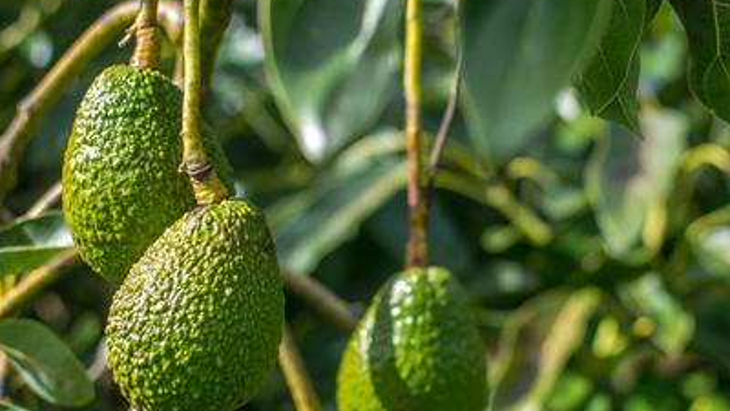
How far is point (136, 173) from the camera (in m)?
0.686
